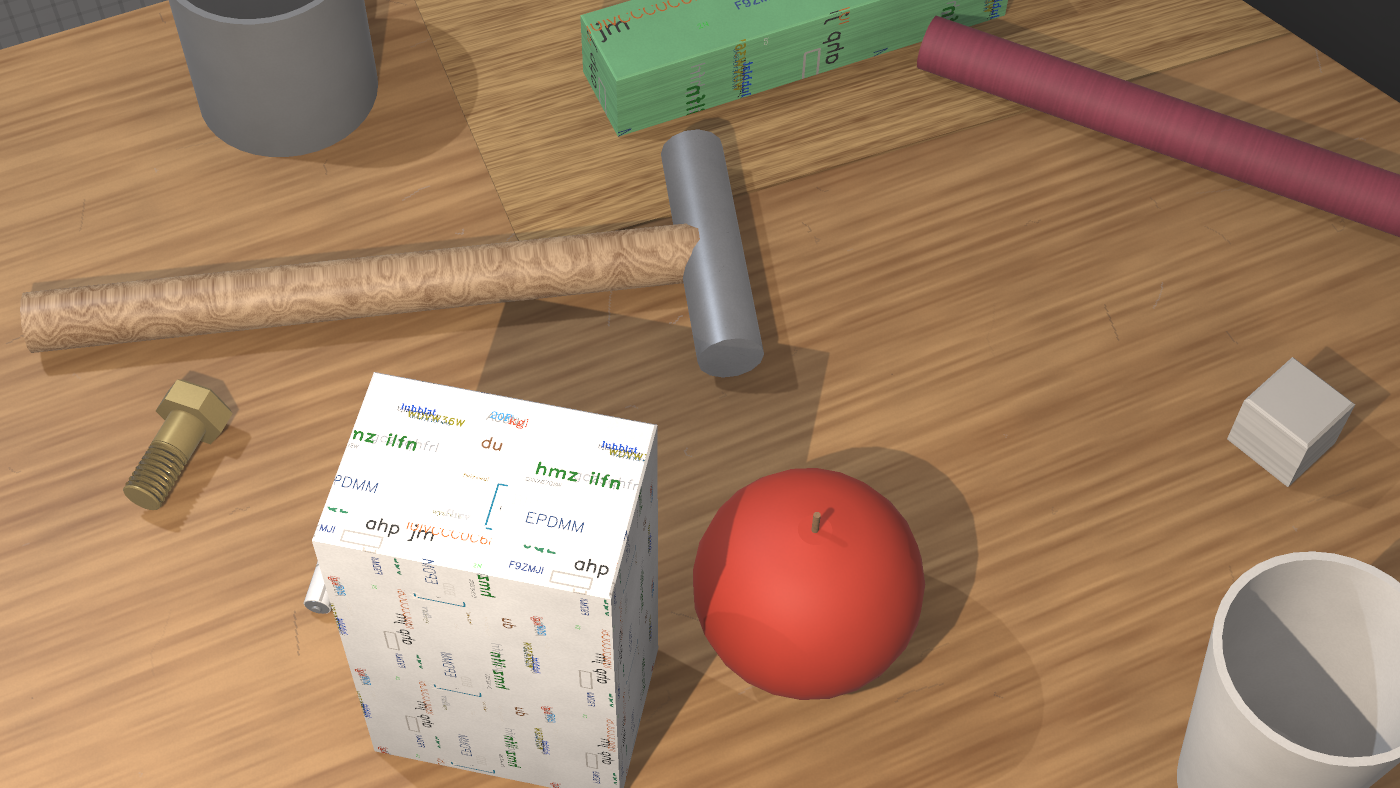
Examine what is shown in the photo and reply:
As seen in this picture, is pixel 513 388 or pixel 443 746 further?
pixel 513 388

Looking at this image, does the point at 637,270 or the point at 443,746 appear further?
the point at 637,270

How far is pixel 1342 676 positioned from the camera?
676 millimetres

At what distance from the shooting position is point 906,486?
776 millimetres

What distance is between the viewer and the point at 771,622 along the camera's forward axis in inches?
26.40

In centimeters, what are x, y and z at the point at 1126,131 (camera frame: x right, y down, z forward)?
(18.6, -11.4, 85.9)

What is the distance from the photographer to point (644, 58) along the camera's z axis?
33.36 inches

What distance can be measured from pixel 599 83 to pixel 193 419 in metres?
0.236

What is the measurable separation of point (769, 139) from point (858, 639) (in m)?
0.281

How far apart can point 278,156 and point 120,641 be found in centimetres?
23.8

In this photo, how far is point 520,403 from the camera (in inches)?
23.97

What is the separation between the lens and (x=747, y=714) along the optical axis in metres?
0.720

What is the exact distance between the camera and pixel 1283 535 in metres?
0.766

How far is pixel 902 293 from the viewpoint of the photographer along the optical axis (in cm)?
82.8

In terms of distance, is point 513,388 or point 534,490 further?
point 513,388

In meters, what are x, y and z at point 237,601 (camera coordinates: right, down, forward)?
(-0.174, 0.078, 0.743)

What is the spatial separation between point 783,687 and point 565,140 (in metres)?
0.295
